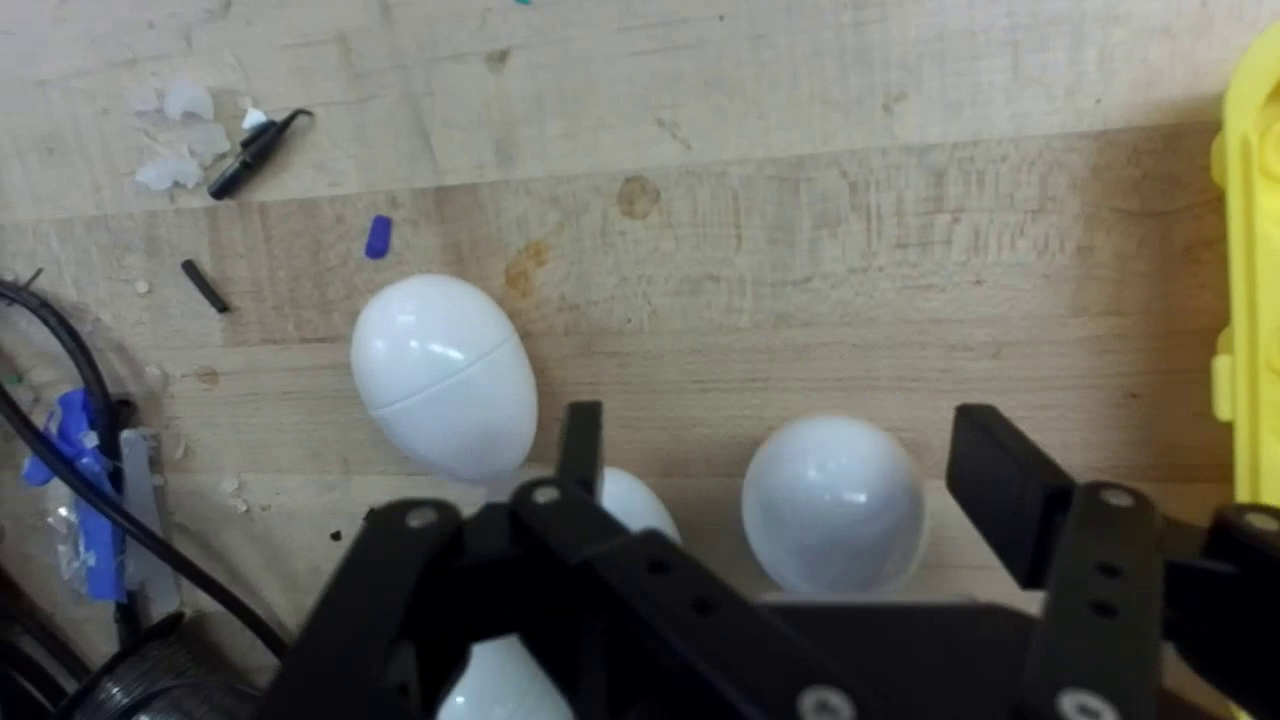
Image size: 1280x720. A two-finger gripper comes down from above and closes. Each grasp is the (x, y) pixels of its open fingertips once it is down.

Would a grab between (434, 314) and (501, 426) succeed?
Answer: No

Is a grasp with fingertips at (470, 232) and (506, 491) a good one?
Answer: Yes

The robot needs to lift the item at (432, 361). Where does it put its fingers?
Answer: [[397, 235], [535, 498]]

